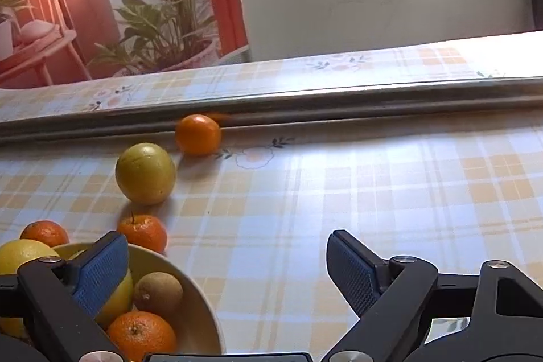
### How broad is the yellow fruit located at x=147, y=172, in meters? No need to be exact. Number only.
0.05

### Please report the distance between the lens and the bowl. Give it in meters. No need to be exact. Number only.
0.21

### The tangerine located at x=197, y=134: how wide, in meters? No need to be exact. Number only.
0.04

